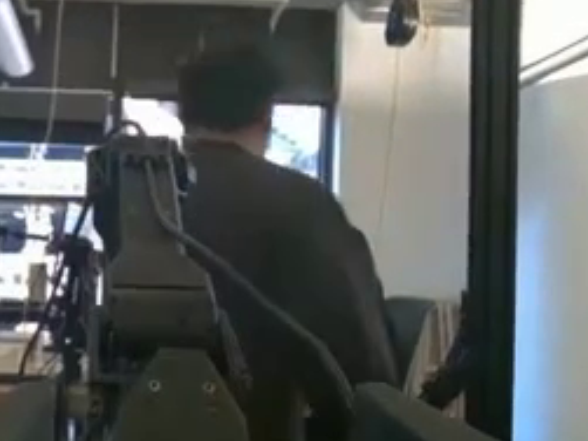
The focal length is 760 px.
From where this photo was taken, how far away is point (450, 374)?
about 78.5 centimetres

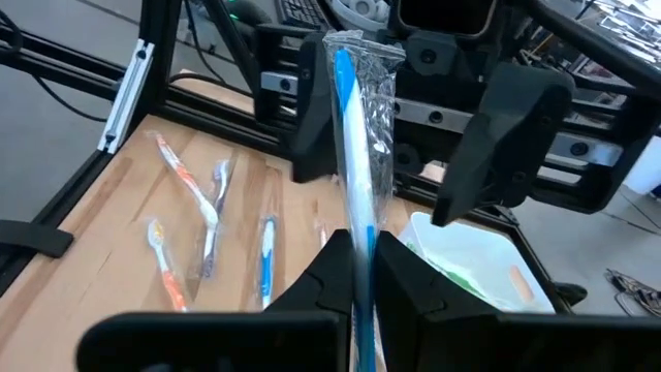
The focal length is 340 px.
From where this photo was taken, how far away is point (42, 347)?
about 25.2 centimetres

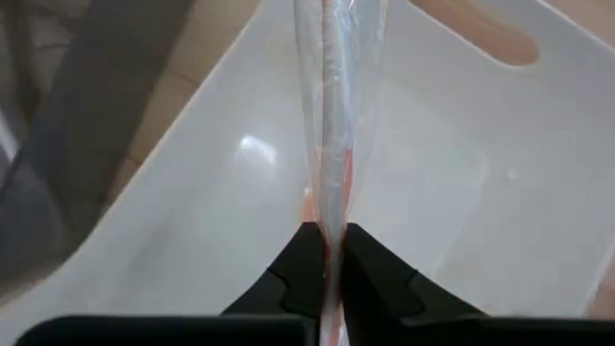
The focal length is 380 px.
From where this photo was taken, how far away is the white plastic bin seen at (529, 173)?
about 20.5 centimetres

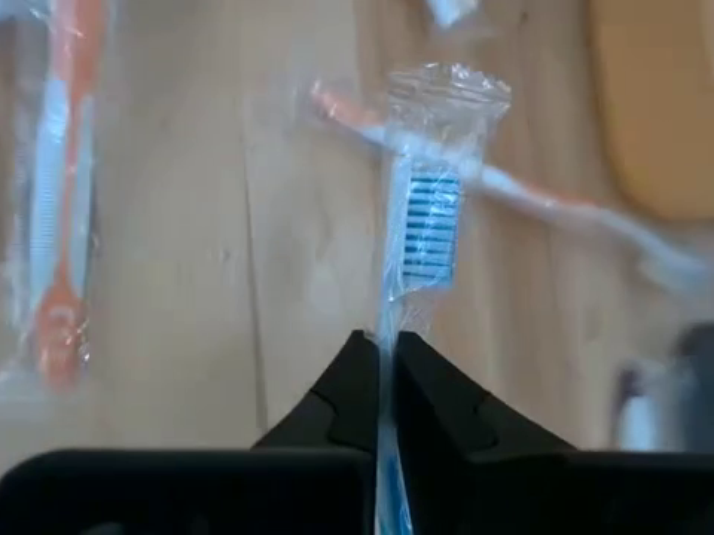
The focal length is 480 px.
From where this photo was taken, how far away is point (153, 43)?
about 14.6 centimetres

